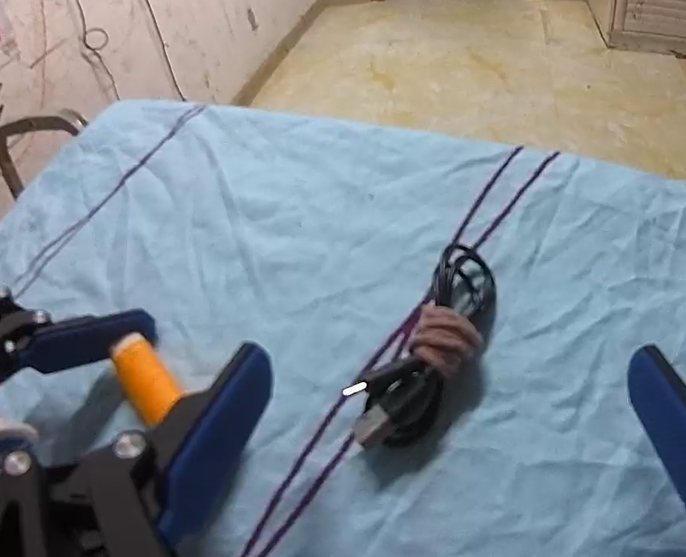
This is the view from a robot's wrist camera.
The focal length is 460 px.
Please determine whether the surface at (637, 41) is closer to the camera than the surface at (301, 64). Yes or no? Yes.
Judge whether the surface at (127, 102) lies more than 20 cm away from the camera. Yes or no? Yes.
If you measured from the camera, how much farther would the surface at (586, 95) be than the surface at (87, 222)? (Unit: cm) 111.1
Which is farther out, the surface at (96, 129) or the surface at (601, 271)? surface at (96, 129)
